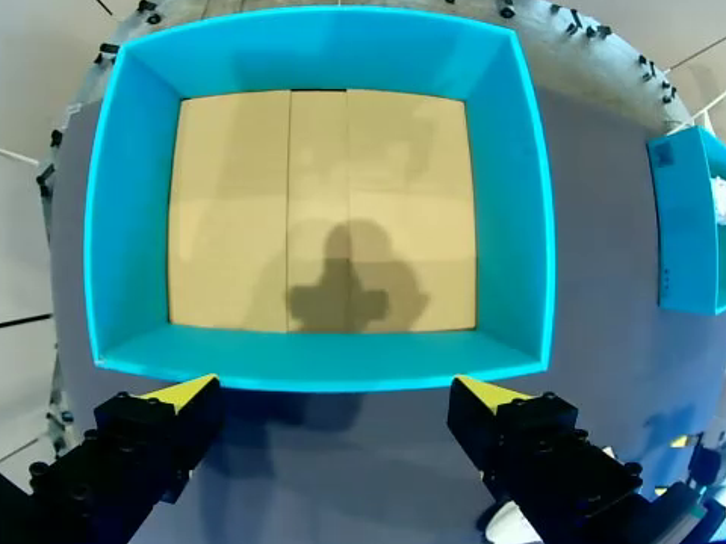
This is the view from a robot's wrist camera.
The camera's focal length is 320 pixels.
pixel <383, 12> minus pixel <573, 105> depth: -164 mm
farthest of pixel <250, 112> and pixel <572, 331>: pixel <572, 331>
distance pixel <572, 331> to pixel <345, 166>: 372 mm
